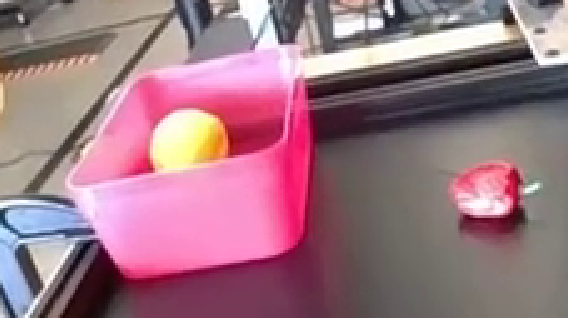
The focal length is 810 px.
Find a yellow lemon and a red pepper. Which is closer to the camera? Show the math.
Yellow lemon: at (188, 143), depth ≈ 53.7 cm
Red pepper: at (484, 191), depth ≈ 43.7 cm
Compare the depths: 43.7 < 53.7
Closer: red pepper
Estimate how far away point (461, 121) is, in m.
0.558
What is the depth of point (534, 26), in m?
0.623
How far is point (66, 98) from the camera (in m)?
3.738
